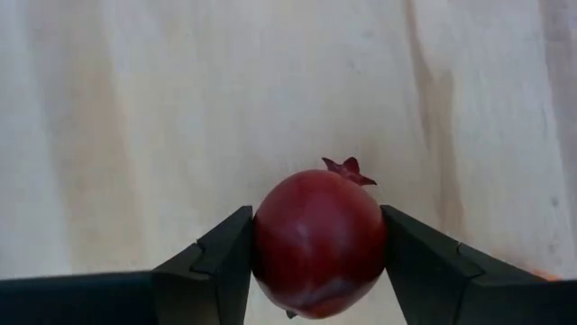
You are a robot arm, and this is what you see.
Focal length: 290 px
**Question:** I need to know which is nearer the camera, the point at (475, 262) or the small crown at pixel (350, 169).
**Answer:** the point at (475, 262)

